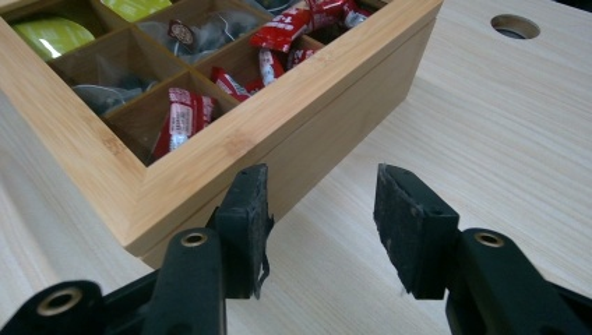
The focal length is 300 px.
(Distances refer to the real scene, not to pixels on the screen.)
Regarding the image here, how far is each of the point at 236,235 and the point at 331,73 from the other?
113mm

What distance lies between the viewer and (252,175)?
0.299 ft

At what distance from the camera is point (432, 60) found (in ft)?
0.981

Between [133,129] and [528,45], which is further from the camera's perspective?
[528,45]

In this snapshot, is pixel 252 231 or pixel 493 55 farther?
pixel 493 55

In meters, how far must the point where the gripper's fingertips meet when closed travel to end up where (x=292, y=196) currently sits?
0.086

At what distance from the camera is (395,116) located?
256 millimetres

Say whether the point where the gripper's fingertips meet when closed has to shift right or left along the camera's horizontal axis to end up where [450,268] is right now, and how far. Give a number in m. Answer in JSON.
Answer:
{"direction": "right", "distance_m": 0.029}

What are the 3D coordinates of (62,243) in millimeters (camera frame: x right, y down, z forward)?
(-151, 50, 195)

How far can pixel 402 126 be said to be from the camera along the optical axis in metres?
0.250

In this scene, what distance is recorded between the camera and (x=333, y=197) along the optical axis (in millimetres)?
213

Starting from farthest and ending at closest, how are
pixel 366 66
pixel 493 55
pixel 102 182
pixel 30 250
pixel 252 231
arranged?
pixel 493 55 → pixel 30 250 → pixel 366 66 → pixel 102 182 → pixel 252 231

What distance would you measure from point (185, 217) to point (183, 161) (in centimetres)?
2.3

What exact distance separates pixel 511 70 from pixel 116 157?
339mm

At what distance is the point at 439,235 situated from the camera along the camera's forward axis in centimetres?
7.1

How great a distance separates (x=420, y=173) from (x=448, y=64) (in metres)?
0.139

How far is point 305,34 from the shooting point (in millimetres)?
216

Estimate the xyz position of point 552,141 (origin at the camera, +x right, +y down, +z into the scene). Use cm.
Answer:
(20.5, -2.0, 24.0)

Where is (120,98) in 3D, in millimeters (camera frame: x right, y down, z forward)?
(-114, -45, 197)

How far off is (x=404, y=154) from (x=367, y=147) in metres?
0.028

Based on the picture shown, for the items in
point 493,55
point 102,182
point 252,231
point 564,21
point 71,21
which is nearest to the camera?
point 252,231

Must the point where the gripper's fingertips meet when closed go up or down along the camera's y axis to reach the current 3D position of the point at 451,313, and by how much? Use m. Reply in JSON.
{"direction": "down", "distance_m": 0.027}

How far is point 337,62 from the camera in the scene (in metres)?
0.162

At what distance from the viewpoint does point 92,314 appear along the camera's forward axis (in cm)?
5.3

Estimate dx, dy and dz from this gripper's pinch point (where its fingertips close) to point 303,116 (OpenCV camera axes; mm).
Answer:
(-5, -31, 35)

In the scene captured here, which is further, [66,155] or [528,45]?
[528,45]

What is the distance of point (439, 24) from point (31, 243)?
41.6cm
